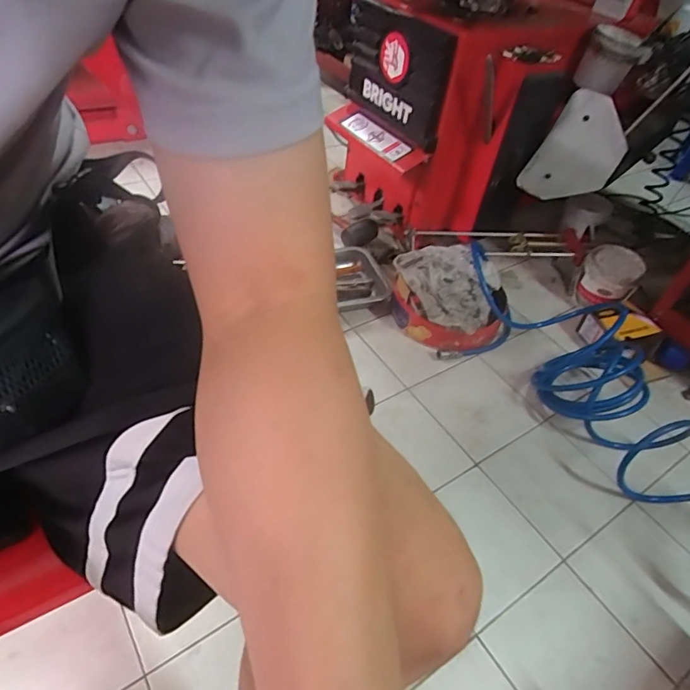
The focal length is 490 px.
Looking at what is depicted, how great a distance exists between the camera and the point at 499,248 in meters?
1.227

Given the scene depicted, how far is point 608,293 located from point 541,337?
17.2 cm

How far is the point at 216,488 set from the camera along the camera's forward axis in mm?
226

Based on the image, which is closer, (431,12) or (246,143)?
(246,143)

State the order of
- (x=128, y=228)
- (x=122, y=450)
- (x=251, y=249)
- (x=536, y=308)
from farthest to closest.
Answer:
1. (x=536, y=308)
2. (x=128, y=228)
3. (x=122, y=450)
4. (x=251, y=249)

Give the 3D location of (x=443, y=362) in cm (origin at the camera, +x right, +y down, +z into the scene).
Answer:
(20.6, 3.8, 103.2)

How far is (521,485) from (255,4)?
836 millimetres

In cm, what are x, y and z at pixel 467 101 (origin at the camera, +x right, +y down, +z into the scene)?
(25.6, -51.0, 103.0)

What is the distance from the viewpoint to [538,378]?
3.214ft

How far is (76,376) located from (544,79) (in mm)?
1022

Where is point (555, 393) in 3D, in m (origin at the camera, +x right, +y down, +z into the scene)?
(0.415, 0.095, 0.972)

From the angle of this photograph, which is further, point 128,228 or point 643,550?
point 643,550

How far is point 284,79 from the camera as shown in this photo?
20.8cm

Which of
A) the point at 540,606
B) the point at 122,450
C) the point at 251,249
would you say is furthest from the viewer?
the point at 540,606

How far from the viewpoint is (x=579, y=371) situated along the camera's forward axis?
1035mm

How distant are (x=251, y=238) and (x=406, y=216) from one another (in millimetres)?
1049

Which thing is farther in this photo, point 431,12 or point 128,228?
point 431,12

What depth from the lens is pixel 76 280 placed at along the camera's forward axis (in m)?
0.332

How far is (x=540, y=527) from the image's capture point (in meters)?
0.802

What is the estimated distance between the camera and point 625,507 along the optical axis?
32.60 inches

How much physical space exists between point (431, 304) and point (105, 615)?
29.57 inches

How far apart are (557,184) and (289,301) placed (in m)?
0.942

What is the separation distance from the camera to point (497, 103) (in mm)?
1005
